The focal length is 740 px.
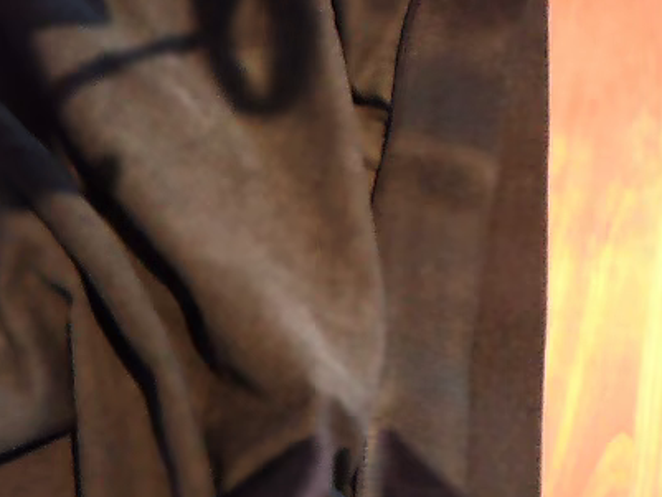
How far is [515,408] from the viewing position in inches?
7.16

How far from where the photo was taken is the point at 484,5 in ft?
0.647

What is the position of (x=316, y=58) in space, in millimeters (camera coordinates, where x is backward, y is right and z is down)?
(-176, -3, -44)

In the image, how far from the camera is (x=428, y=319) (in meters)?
0.172

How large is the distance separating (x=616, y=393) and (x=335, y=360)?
0.088 m

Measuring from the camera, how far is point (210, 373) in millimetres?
151

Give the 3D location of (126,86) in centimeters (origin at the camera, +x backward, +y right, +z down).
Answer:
(-15.8, -4.3, -3.4)

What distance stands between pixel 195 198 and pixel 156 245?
0.043ft

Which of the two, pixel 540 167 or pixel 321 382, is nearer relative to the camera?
pixel 321 382

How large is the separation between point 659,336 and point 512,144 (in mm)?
66

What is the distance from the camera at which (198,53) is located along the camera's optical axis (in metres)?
0.171

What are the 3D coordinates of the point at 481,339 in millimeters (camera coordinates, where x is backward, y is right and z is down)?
(-181, 37, 22)

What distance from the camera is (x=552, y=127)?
204mm

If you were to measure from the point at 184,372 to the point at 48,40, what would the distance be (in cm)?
7.2

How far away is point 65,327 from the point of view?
147 millimetres

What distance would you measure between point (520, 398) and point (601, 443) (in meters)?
0.027

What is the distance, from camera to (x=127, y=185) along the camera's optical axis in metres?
0.151

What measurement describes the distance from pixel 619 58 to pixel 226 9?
0.367ft

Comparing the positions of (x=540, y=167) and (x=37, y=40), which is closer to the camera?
(x=37, y=40)

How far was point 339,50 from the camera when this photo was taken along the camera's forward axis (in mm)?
179
